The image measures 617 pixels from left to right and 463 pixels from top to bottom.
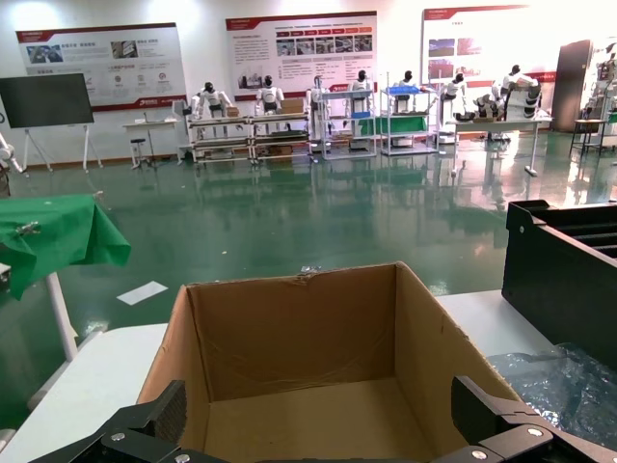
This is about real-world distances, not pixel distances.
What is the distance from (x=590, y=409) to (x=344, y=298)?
281mm

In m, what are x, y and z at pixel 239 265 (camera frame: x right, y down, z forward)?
(-0.498, 0.270, 2.845)

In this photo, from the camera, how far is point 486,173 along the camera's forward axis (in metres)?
5.124

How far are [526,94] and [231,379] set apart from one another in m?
4.792

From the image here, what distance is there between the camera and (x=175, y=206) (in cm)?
440.0

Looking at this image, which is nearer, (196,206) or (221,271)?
(221,271)

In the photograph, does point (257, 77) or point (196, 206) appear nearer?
point (196, 206)

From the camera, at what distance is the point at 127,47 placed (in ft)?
21.026

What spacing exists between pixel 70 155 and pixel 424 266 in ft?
21.445

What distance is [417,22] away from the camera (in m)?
6.892

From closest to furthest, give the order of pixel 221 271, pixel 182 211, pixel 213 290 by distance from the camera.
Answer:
pixel 213 290, pixel 221 271, pixel 182 211

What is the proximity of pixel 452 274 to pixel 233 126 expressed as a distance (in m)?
5.116

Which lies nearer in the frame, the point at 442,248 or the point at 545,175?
the point at 442,248

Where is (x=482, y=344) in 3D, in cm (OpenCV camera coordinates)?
(24.6, 16.0, 52.3)

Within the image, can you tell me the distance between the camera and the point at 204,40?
6.591m

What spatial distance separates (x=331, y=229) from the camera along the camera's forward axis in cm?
350.8

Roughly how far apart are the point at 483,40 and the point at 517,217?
7.767 metres

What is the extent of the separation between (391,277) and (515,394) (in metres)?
0.198

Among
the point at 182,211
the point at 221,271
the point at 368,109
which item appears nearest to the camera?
the point at 221,271

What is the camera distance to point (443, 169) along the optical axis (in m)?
5.470

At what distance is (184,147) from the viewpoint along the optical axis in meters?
6.671

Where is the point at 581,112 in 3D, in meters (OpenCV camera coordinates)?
(4.584, -1.948, 6.216)

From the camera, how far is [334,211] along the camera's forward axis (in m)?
3.958
